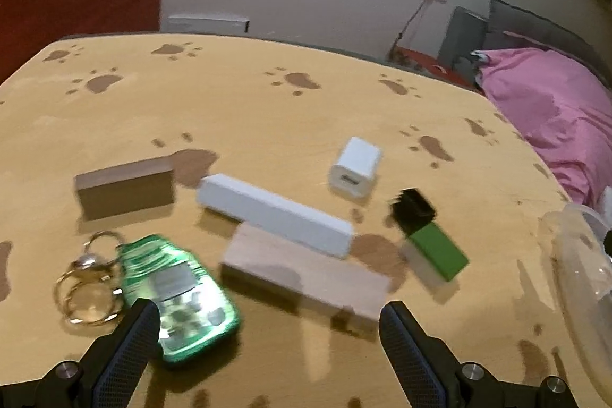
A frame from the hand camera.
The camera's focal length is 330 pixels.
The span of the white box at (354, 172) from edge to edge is 2.8 centimetres.
